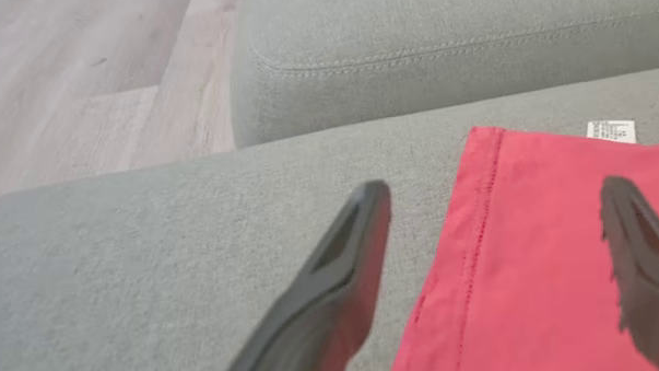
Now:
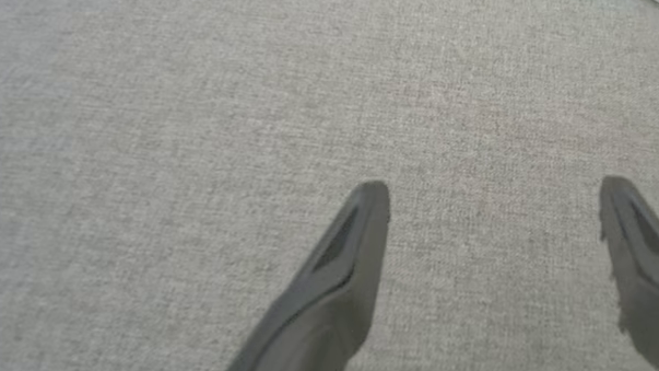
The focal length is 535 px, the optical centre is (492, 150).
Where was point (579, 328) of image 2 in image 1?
out of view
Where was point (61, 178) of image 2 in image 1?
out of view
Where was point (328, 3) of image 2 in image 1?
out of view
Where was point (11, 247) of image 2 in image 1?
out of view
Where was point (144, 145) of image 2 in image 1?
out of view
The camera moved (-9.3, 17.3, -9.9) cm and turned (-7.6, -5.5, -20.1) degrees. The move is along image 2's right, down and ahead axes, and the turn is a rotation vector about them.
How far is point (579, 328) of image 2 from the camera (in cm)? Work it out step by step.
In image 1: out of view, so can't triangulate
Depth by eye ≈ 14.5 cm
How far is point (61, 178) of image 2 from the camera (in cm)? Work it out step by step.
In image 1: out of view, so can't triangulate
Depth by eye ≈ 14.9 cm
